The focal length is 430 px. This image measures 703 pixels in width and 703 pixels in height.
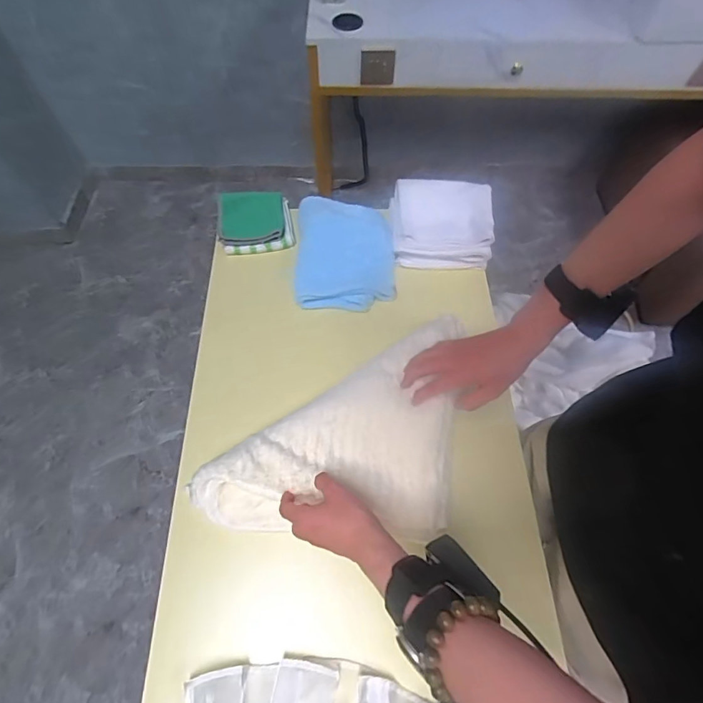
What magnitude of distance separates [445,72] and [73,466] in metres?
1.592

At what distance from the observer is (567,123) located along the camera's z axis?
1.697 meters

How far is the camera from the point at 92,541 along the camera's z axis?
124.9cm

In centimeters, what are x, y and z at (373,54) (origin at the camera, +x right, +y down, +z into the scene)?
(5.6, -75.5, 108.2)

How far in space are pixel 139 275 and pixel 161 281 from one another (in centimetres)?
10.8

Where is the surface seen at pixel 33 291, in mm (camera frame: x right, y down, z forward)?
(-1289, -243, 1693)

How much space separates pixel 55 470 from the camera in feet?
4.453

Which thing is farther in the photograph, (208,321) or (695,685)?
(208,321)

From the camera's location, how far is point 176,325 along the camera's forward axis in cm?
161.9

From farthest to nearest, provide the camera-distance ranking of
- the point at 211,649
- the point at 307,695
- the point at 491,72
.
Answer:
the point at 491,72, the point at 211,649, the point at 307,695

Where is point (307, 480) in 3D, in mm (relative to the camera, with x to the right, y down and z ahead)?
(-54, 155, 520)

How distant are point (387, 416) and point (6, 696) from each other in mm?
1336

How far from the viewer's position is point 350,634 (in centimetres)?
56.0

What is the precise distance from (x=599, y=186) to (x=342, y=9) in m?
1.292

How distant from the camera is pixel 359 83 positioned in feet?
3.753

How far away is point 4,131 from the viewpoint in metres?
1.506

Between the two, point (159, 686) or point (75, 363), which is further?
point (75, 363)

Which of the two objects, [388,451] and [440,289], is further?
[440,289]

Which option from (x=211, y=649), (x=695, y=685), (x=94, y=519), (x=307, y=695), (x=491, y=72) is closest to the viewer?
(x=695, y=685)

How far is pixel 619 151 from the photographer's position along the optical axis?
5.780ft

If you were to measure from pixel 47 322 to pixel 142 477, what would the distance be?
2.592 feet

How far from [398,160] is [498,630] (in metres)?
1.770

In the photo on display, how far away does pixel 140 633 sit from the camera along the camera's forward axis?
1153mm
